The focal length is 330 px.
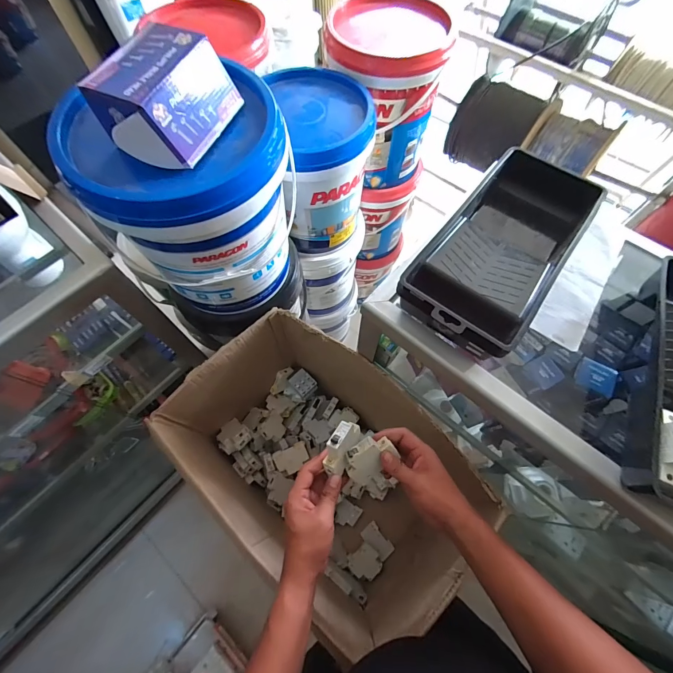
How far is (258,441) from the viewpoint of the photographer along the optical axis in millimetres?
891

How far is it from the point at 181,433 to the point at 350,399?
44.6cm

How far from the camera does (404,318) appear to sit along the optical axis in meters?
0.469

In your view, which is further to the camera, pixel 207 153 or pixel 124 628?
pixel 124 628

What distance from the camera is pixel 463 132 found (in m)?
1.367

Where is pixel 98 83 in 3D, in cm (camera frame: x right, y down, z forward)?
(-27.0, -28.7, 37.7)

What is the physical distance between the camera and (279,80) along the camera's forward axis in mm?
783

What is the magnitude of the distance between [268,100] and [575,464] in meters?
0.623

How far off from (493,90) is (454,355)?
52.59 inches

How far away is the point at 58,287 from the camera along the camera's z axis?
1.685ft

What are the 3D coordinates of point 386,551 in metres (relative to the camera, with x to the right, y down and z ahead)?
(0.131, 0.564, 0.872)

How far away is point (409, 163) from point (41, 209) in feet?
3.044

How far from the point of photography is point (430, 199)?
201.8cm

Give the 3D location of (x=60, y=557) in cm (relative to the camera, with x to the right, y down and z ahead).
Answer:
(-91.2, 73.1, 109.6)

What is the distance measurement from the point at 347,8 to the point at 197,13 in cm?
36.7

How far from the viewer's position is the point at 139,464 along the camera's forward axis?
3.752 feet

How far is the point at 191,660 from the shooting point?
1041mm

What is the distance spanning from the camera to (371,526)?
896mm

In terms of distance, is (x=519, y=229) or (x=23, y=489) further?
(x=23, y=489)

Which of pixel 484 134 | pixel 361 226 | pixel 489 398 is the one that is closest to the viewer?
pixel 489 398

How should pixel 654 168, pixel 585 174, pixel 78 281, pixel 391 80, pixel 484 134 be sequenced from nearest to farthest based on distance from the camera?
pixel 78 281, pixel 391 80, pixel 585 174, pixel 484 134, pixel 654 168

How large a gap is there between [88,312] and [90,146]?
2.079 feet

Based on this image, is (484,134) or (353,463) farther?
(484,134)
